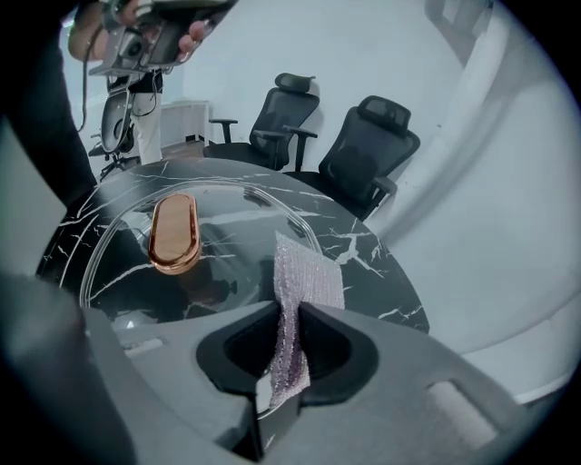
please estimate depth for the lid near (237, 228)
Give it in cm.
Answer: 18.3 centimeters
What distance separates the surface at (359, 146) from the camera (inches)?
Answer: 30.3 inches
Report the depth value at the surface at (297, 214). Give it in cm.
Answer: 23.9 centimeters
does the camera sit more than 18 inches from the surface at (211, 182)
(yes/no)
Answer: no
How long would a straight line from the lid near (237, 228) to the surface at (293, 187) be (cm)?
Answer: 17.0 centimeters
